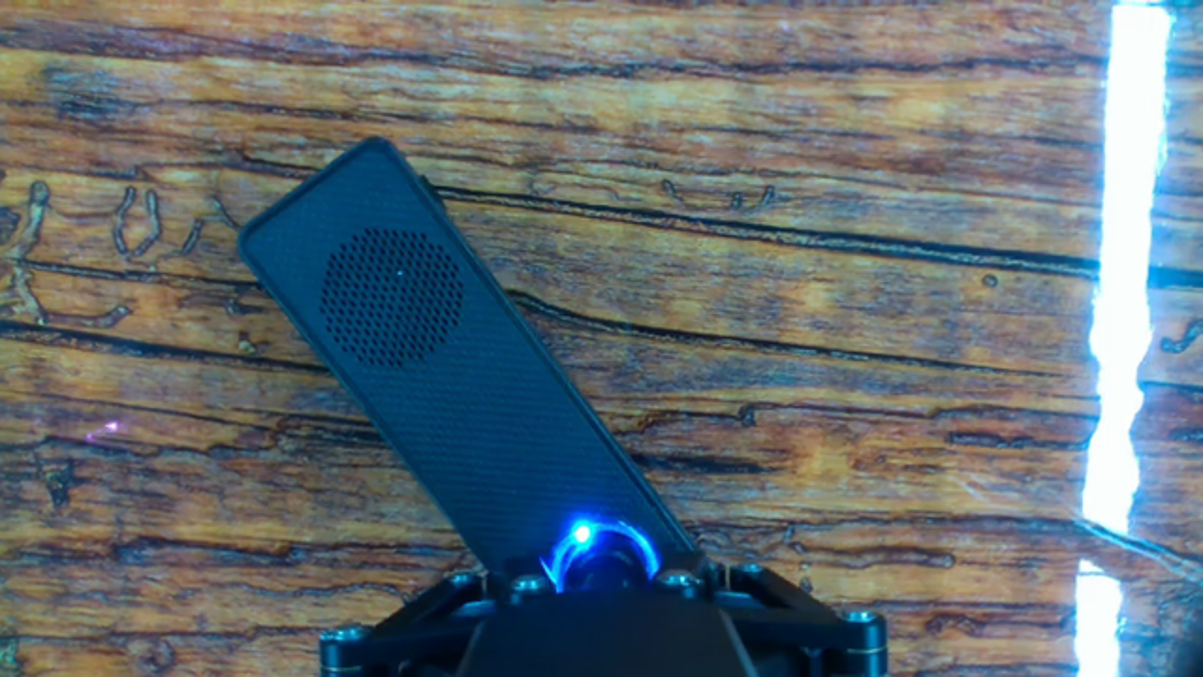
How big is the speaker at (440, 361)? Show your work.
Physical size ≈ 13.9 cm
Opposite edges: (306, 183), (567, 530)
Apparent size = √((567 − 306)² + (530 − 183)²) = 434 px
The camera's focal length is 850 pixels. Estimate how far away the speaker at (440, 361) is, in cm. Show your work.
Depth = focal length × physical size ÷ apparent size = 850 × 13.9 ÷ 434 = 27.2 cm
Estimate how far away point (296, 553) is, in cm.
33.4
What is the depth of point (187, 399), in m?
0.327
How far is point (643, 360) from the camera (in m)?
0.333
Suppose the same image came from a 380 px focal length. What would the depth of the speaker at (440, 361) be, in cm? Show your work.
Depth = focal length × physical size ÷ apparent size = 380 × 13.9 ÷ 434 = 12.2 cm
